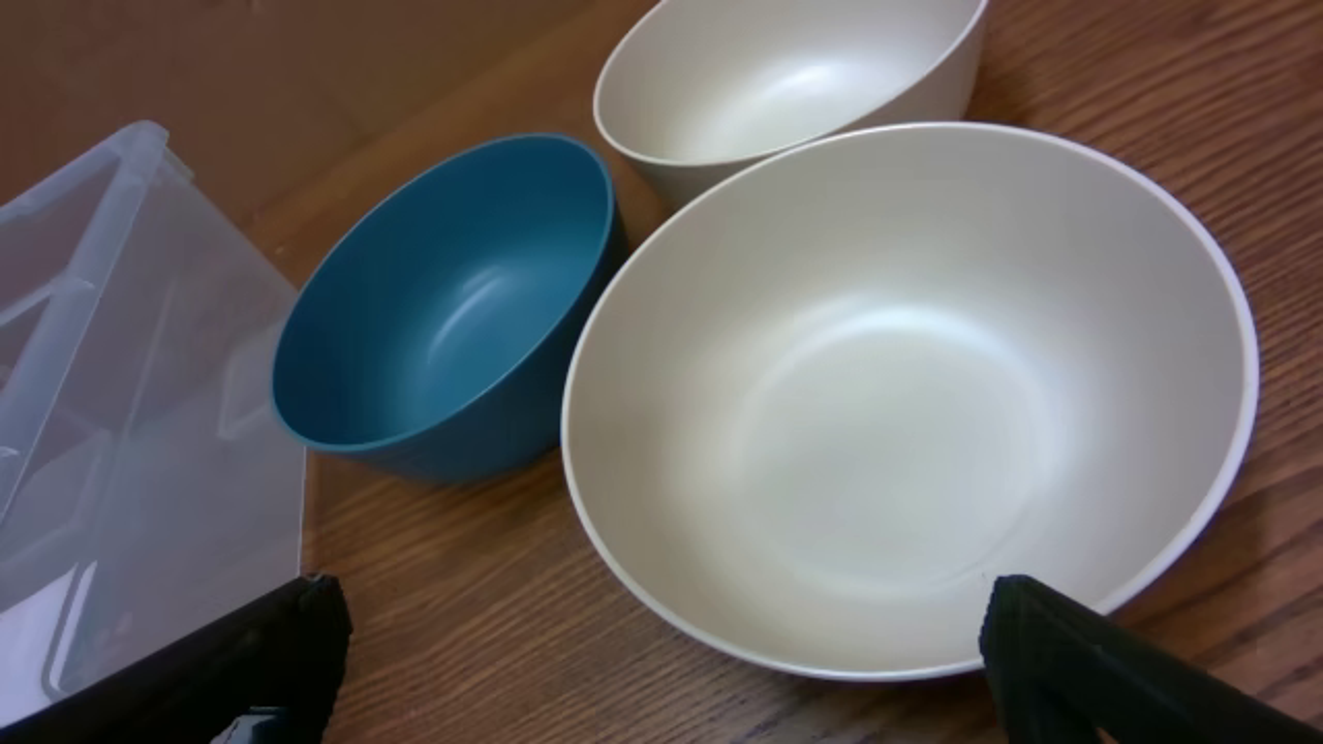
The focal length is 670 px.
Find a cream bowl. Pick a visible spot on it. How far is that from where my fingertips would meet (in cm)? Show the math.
Where the fingertips would meet: pixel (654, 615), depth ~ 9.5 cm
Cream bowl: pixel (908, 393), depth ~ 22.5 cm
Ahead = object depth - fingertip depth = 22.5 - 9.5 = 13.0 cm
Right of the fingertips ~ 8.5 cm
Down from the fingertips ~ -2.7 cm
Straight-line distance = sqrt(ahead**2 + right**2 + down**2) = sqrt(13.0**2 + 8.5**2 + (-2.7)**2) = 15.8 cm
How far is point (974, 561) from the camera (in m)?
0.187
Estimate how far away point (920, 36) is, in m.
0.318
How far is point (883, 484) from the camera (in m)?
0.211
